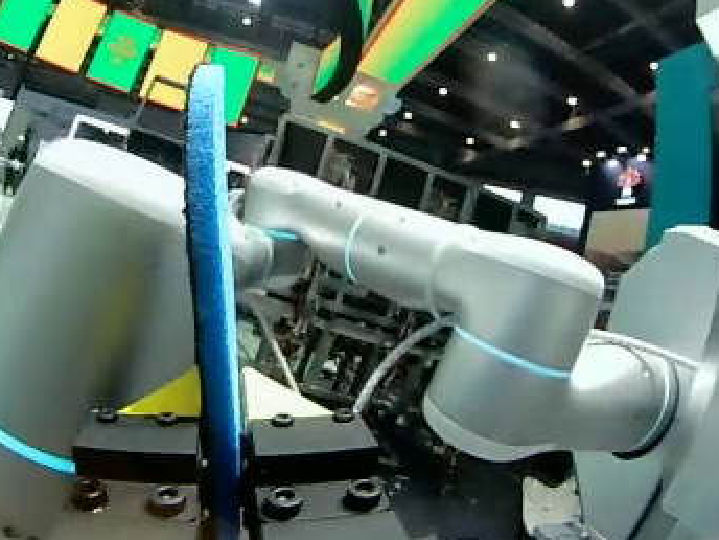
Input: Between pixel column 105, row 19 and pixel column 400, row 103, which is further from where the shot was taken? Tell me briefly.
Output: Pixel column 400, row 103, by depth.
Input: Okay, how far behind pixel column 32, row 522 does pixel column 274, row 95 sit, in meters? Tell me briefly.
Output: Just about 6.65 m.
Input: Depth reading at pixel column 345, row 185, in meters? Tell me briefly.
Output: Pixel column 345, row 185 sits about 2.33 m away.
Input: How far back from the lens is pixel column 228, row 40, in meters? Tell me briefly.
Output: 6.22 m from the camera.
